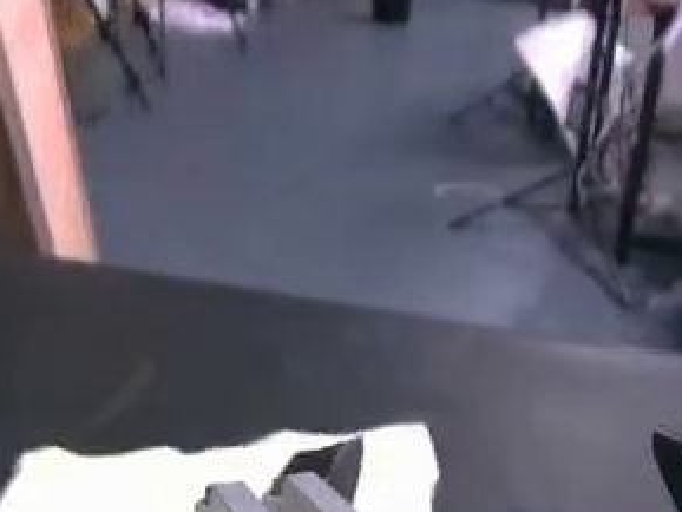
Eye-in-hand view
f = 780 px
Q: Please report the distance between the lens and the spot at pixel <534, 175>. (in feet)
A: I'd estimate 9.2 ft.
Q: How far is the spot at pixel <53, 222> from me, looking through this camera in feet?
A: About 3.7 ft from the camera.
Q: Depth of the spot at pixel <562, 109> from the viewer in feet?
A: Somewhere near 9.7 ft.
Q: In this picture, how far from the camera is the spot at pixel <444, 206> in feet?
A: Depth: 8.4 ft.
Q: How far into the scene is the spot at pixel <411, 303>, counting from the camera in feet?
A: I'd say 6.6 ft.
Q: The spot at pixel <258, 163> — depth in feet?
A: It's roughly 9.3 ft from the lens.
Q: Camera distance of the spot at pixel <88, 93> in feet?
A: Roughly 11.3 ft.
